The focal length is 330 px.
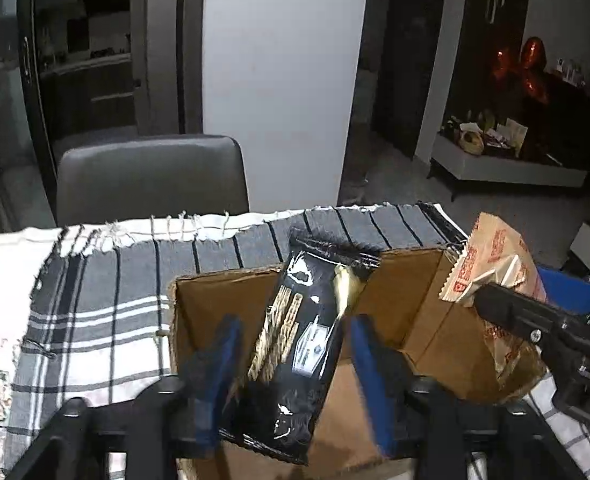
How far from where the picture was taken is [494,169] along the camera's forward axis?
2.067 meters

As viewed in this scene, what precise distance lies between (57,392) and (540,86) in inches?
114.04

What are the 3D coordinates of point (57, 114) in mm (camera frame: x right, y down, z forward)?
(-2351, -1238, 2470)

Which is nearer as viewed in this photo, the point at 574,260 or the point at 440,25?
the point at 574,260

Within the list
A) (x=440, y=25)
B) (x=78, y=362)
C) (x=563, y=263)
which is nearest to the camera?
(x=78, y=362)

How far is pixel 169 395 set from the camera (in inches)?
2.88

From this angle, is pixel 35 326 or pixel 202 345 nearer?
pixel 202 345

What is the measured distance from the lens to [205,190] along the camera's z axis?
566 millimetres

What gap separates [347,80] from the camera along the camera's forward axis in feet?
3.888

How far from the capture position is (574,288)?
0.128 metres

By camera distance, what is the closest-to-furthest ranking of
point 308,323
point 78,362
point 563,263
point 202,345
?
point 308,323 → point 202,345 → point 78,362 → point 563,263

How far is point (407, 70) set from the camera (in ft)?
8.442

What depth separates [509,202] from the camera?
229.4cm

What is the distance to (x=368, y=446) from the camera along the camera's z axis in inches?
10.15

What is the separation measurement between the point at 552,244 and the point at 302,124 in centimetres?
201.3

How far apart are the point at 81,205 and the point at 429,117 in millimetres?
2542

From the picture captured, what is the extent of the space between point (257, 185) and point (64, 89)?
8.440ft

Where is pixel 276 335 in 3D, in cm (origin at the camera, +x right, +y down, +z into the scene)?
(-0.7, 3.5, 11.6)

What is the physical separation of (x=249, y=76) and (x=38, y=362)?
3.642 ft

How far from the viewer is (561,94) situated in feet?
6.576

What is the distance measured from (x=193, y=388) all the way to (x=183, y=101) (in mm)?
1234

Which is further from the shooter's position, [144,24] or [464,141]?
[464,141]

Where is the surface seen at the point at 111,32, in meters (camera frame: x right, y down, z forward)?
(-1.864, -2.101, 2.485)
